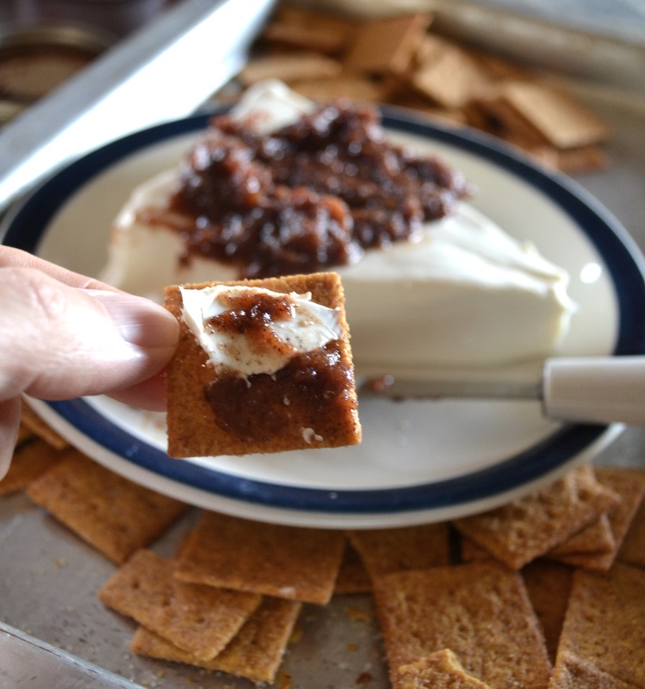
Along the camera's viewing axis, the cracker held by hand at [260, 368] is 20.5 centimetres out.
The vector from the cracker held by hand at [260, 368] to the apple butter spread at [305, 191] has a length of 8.9 centimetres.
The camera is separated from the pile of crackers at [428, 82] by 36.9 centimetres.
